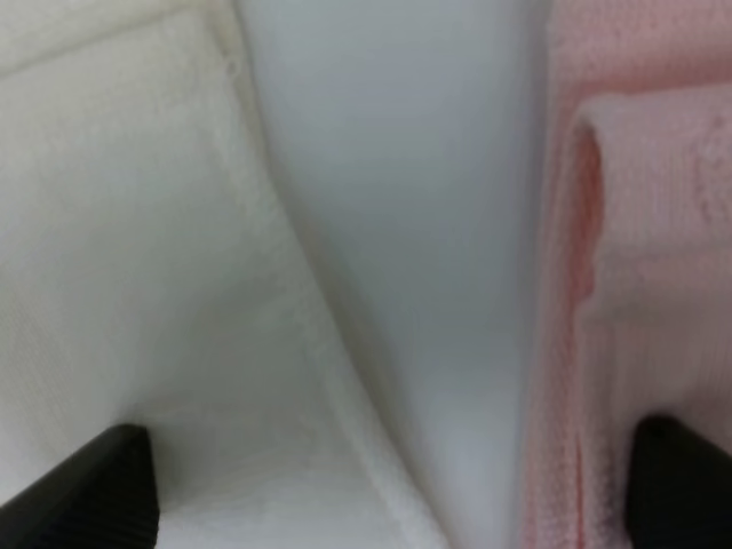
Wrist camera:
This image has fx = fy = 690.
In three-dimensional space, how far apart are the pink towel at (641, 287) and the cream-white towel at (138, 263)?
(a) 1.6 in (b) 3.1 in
b
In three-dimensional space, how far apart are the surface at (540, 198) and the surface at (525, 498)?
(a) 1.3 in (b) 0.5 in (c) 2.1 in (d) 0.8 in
c
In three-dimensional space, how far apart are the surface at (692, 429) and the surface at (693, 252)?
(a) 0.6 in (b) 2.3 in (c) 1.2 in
c
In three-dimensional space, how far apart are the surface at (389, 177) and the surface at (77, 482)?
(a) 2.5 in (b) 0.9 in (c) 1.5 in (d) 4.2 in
a
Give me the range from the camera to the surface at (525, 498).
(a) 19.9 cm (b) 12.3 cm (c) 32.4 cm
b
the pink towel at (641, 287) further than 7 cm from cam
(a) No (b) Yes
b
